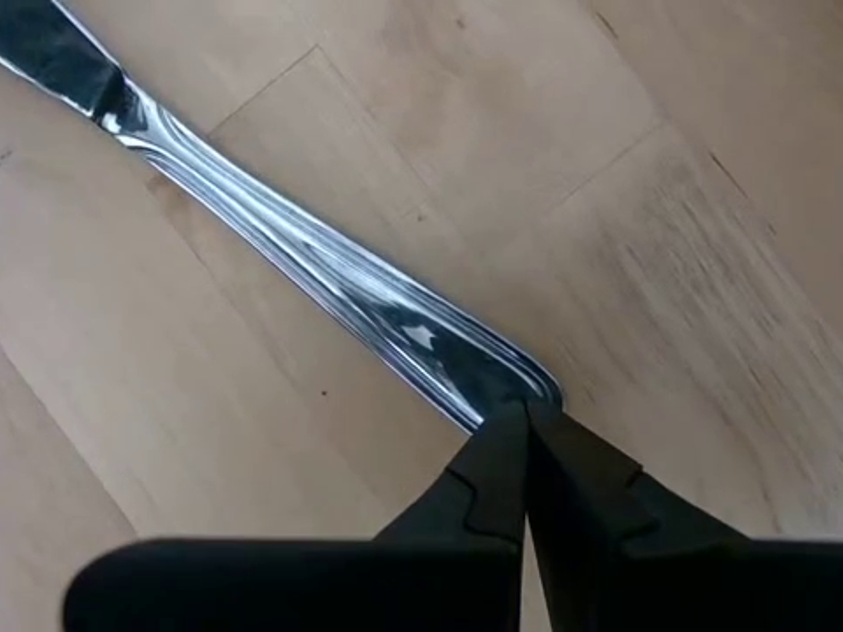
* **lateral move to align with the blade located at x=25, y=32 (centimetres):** 10.0 left
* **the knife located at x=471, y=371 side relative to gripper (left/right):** left
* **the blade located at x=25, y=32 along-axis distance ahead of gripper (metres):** 0.029
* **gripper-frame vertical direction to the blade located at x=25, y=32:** up
